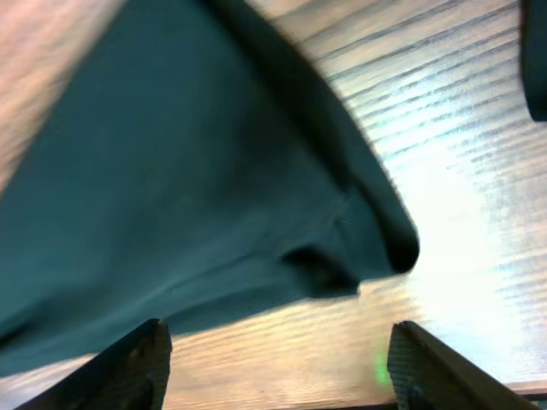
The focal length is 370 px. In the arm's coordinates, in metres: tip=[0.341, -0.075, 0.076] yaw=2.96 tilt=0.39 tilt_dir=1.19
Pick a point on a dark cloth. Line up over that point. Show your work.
Dark cloth: pixel (196, 209)
Where the gripper would land: (296, 146)
Gap right in the image ≈ -0.046 m
Gap up in the image ≈ -0.037 m
Image right, in the arm's axes = (cos(yaw), sin(yaw)) = (cos(2.96), sin(2.96)) = (-0.984, 0.181)
Image up, in the arm's axes = (-sin(yaw), cos(yaw)) = (-0.181, -0.984)
Move = gap right · image right + gap up · image up = -0.046 · (-0.984, 0.181) + (-0.037) · (-0.181, -0.984) = (0.052, 0.028) m
Target = tip + move = (0.341, -0.075) + (0.052, 0.028) = (0.393, -0.047) m
Length of the move = √(0.052² + 0.028²) = 0.059 m
Already lined up (within 0.02 m)? 0.059 ≥ 0.02, so no
